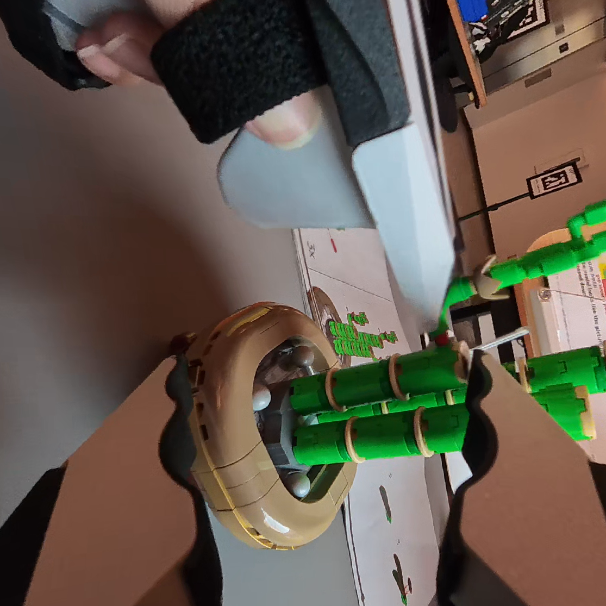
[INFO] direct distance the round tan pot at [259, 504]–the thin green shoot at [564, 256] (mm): 121
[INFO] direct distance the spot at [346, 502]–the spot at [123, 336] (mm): 183
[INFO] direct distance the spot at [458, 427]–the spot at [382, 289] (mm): 319
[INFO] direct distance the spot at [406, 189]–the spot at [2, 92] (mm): 151
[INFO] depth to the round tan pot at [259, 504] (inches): 5.5
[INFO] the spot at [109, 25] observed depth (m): 0.129
